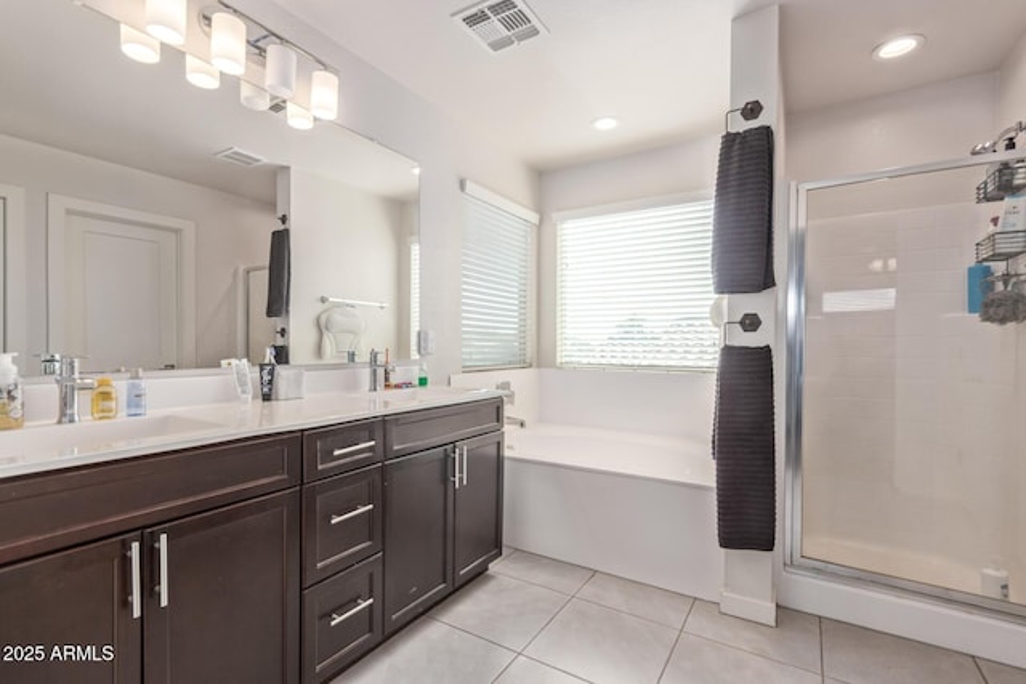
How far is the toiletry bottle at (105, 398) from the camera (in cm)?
133.1
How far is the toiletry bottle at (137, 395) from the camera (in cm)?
139.0
